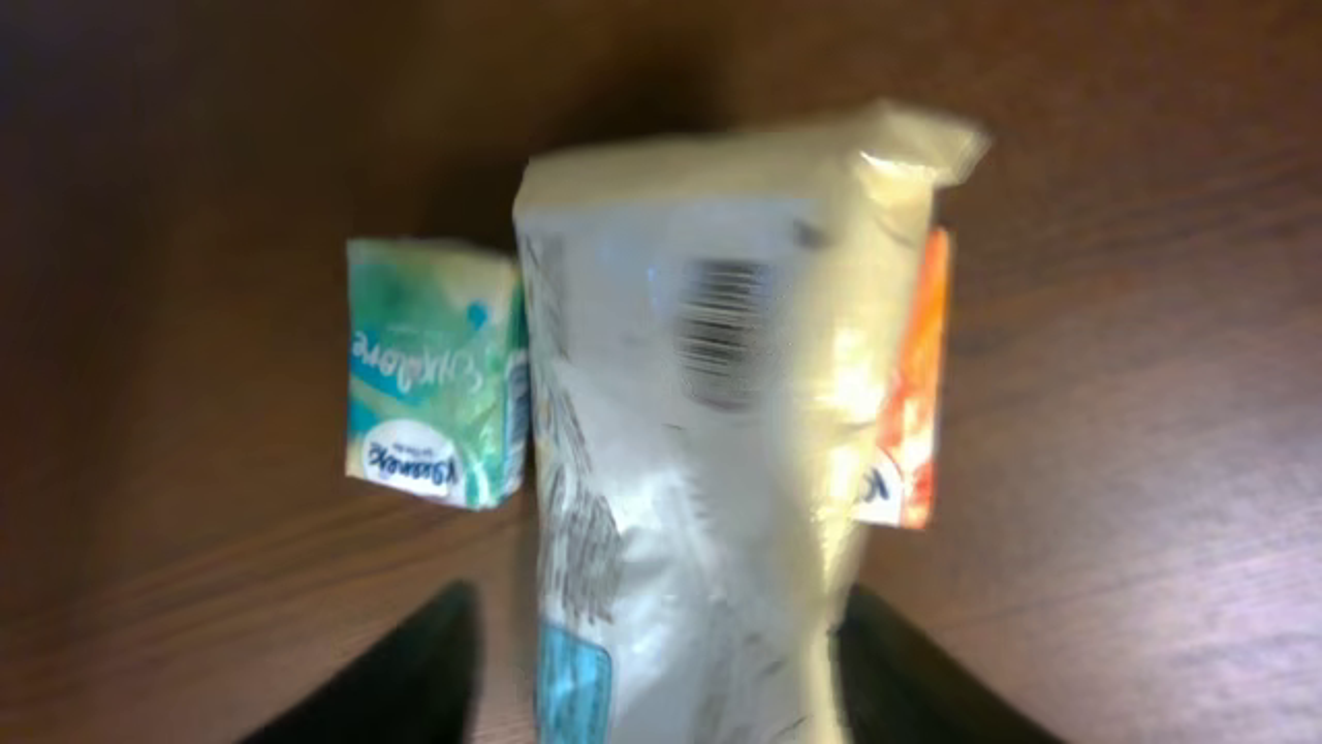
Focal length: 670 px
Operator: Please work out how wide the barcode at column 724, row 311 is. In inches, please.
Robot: Approximately 0.7 in.
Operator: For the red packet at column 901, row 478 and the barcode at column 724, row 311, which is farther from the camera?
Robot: The red packet lies farther out.
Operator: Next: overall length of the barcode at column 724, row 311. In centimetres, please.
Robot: I make the barcode at column 724, row 311 about 2.9 cm.
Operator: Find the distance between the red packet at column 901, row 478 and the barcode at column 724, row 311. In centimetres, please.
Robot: It's about 6.8 cm.
